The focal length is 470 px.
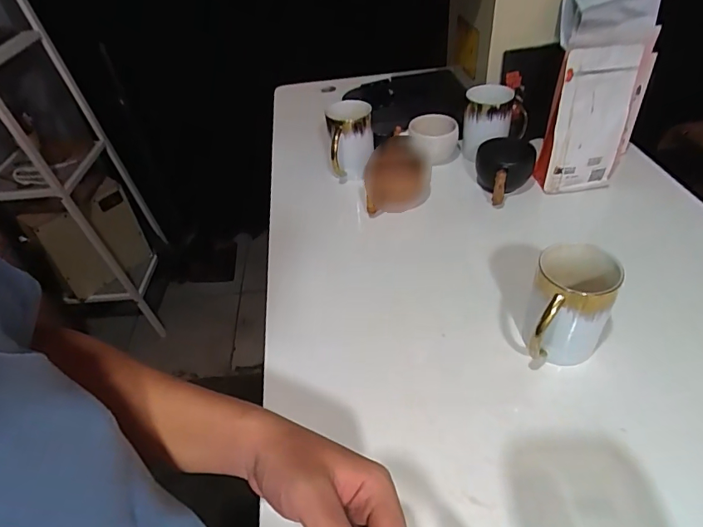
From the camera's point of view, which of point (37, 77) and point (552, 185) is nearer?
point (552, 185)

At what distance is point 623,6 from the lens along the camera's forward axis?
0.630m

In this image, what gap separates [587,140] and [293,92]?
620 mm

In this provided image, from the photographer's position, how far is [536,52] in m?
0.719

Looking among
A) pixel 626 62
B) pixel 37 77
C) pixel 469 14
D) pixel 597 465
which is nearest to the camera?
pixel 597 465

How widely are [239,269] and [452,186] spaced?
4.919 ft

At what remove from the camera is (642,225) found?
649 mm

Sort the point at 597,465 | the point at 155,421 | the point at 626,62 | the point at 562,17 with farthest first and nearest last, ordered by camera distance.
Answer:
1. the point at 562,17
2. the point at 626,62
3. the point at 597,465
4. the point at 155,421

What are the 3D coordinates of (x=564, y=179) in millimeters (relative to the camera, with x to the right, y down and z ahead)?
(310, -123, 679)

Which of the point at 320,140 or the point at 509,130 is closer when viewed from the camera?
the point at 509,130

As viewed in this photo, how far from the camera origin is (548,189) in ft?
2.271

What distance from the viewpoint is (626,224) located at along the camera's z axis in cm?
65.5

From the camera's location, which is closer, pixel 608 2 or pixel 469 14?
pixel 608 2

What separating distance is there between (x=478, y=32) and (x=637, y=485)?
67.8 centimetres

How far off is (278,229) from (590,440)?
0.491 meters

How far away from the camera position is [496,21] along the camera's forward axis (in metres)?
0.712

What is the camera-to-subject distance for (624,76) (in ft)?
1.963

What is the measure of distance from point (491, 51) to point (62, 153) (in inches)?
56.44

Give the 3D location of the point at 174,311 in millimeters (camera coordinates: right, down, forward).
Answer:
(-757, 204, 1994)

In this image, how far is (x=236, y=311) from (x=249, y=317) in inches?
2.89

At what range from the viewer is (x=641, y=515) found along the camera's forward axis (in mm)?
359

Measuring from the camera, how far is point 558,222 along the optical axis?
2.212ft

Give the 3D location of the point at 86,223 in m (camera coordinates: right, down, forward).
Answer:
(-0.834, -0.127, 1.469)
